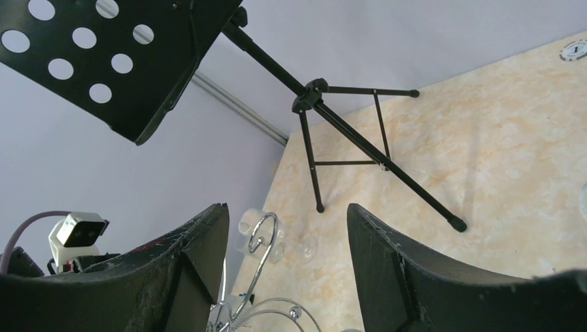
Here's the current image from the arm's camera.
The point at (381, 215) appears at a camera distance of 60.3 centimeters.
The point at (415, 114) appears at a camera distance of 67.4 centimeters.
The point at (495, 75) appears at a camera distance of 57.0 centimeters.
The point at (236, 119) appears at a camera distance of 101.6 centimeters.
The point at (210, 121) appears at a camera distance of 95.8 centimeters.
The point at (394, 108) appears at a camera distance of 73.7 centimeters.
